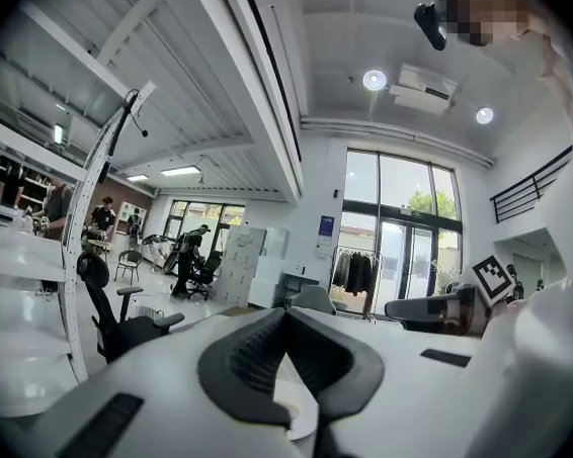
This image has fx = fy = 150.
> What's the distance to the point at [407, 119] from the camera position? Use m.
3.19 m
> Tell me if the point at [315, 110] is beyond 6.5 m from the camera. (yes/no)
No
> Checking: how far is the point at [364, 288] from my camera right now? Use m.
2.73 m
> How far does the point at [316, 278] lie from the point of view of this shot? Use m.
3.16 m
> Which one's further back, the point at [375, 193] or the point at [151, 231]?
The point at [151, 231]
